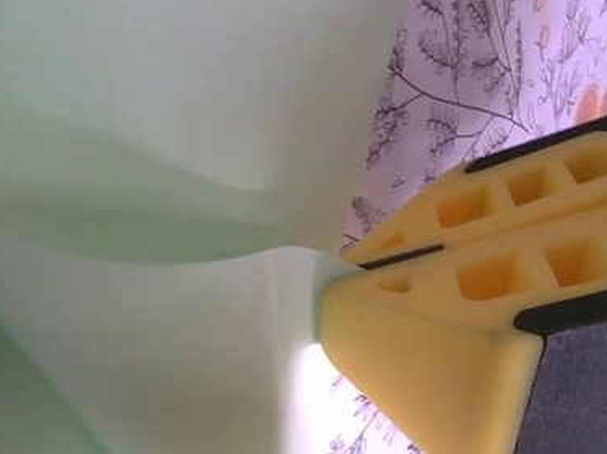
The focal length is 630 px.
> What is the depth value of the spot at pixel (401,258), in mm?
103 mm
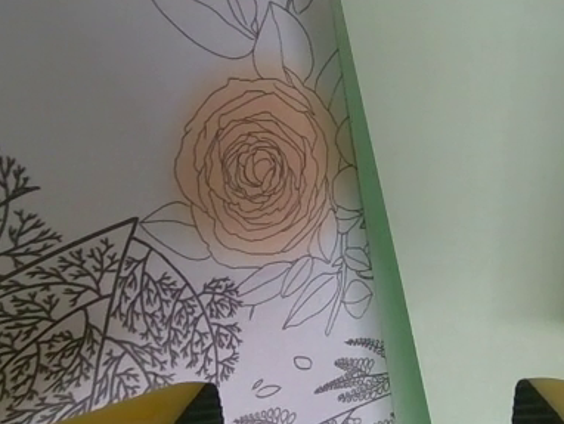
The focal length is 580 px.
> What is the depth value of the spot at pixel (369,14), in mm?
122 mm
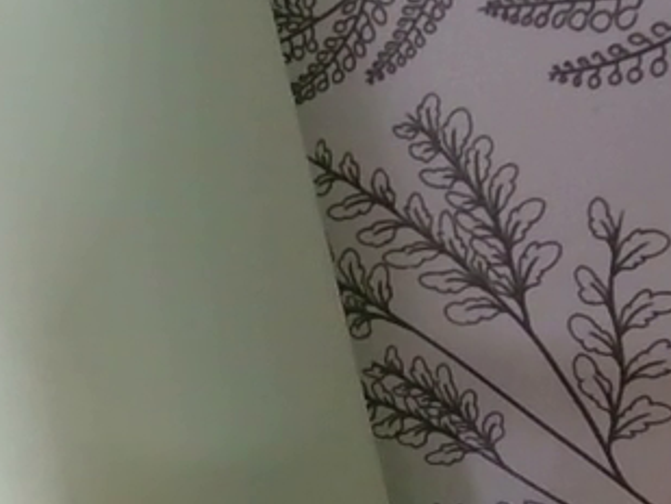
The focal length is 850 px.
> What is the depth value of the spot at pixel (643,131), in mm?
71 mm
